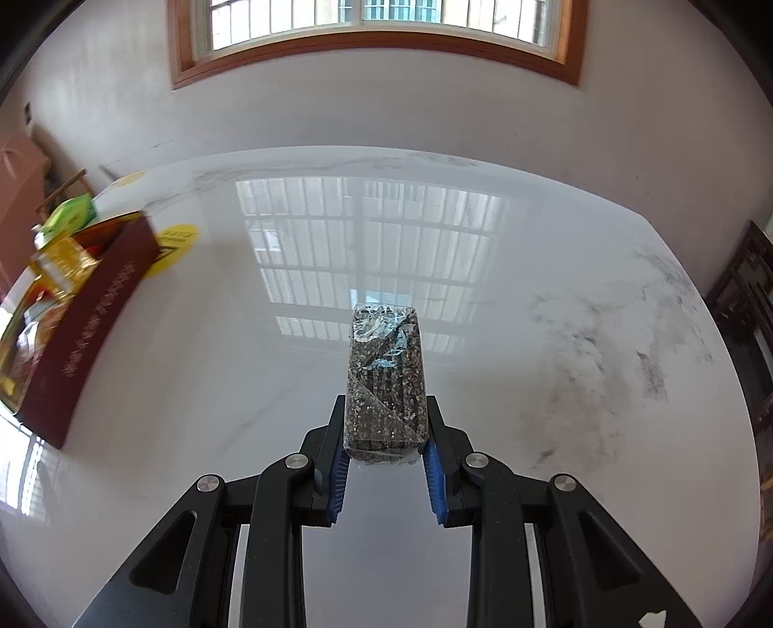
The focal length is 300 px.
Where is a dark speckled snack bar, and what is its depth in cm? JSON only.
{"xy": [385, 428], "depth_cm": 9.0}
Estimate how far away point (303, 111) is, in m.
0.815
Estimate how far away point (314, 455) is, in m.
0.082
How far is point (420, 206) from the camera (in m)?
0.288
